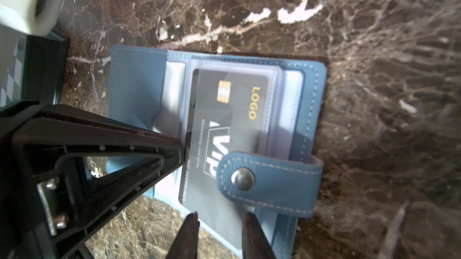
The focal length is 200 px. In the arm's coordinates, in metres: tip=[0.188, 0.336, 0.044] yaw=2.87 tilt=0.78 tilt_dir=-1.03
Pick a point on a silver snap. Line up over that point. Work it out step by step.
Silver snap: at (242, 179)
Spot straight below the gripper: (238, 207)
Error right in the image ≈ 0.015 m
Error up in the image ≈ 0.023 m
Image right, in the arm's axes = (cos(yaw), sin(yaw)) = (cos(2.87), sin(2.87)) = (-0.963, 0.268)
Image up, in the arm's axes = (-sin(yaw), cos(yaw)) = (-0.268, -0.963)
Move = error right · image right + error up · image up = 0.015 · (-0.963, 0.268) + 0.023 · (-0.268, -0.963) = (-0.021, -0.018) m
New position = tip + move = (0.188, 0.336) + (-0.021, -0.018) = (0.167, 0.318) m
Length of the move = √((-0.021)² + (-0.018)²) = 0.028 m
Lined up before the move (within 0.02 m)? 0.028 ≥ 0.02, so no
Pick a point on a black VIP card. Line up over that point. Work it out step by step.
Black VIP card: at (231, 108)
Spot straight below the gripper: (238, 207)
Error right in the image ≈ -0.003 m
Error up in the image ≈ 0.051 m
Image right, in the arm's axes = (cos(yaw), sin(yaw)) = (cos(2.87), sin(2.87)) = (-0.963, 0.268)
Image up, in the arm's axes = (-sin(yaw), cos(yaw)) = (-0.268, -0.963)
Move = error right · image right + error up · image up = -0.003 · (-0.963, 0.268) + 0.051 · (-0.268, -0.963) = (-0.011, -0.050) m
New position = tip + move = (0.188, 0.336) + (-0.011, -0.050) = (0.177, 0.286) m
Length of the move = √((-0.011)² + (-0.050)²) = 0.051 m
Lined up before the move (within 0.02 m)? 0.051 ≥ 0.02, so no
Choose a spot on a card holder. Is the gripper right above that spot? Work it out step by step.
Card holder: at (306, 96)
Spot straight below the gripper: (238, 207)
Error right in the image ≈ 0.035 m
Error up in the image ≈ 0.056 m
Image right, in the arm's axes = (cos(yaw), sin(yaw)) = (cos(2.87), sin(2.87)) = (-0.963, 0.268)
Image up, in the arm's axes = (-sin(yaw), cos(yaw)) = (-0.268, -0.963)
Move = error right · image right + error up · image up = 0.035 · (-0.963, 0.268) + 0.056 · (-0.268, -0.963) = (-0.049, -0.045) m
New position = tip + move = (0.188, 0.336) + (-0.049, -0.045) = (0.139, 0.291) m
Length of the move = √((-0.049)² + (-0.045)²) = 0.067 m
Lined up (within 0.02 m)? 0.067 ≥ 0.02, so no
